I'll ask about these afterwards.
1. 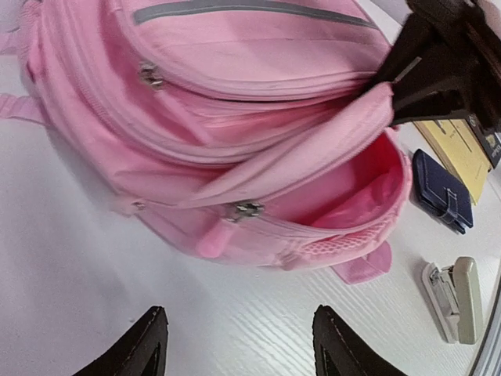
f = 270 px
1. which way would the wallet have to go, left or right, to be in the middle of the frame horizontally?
left
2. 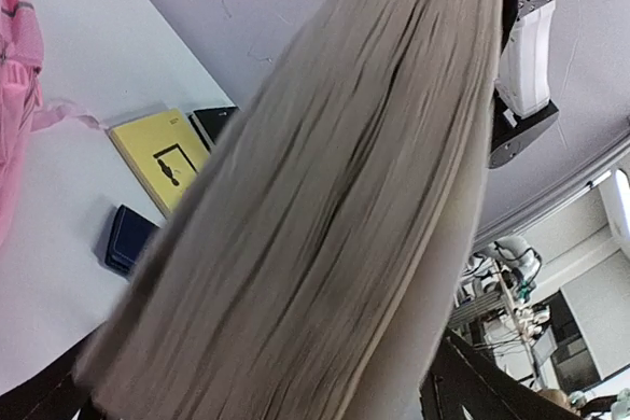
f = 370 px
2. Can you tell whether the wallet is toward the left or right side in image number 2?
left
